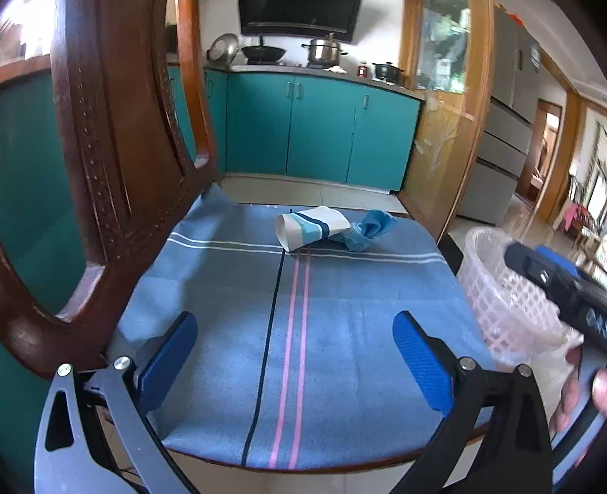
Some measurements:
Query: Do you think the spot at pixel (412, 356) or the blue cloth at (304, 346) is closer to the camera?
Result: I'd say the spot at pixel (412, 356).
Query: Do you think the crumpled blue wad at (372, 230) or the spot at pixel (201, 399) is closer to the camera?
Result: I'd say the spot at pixel (201, 399).
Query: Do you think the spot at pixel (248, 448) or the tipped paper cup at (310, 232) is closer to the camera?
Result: I'd say the spot at pixel (248, 448).
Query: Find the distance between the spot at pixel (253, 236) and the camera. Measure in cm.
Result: I'd say 35.6 centimetres.
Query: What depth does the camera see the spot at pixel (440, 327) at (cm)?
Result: 24.0 centimetres from the camera.
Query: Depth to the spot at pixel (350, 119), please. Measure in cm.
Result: About 135.7 centimetres.
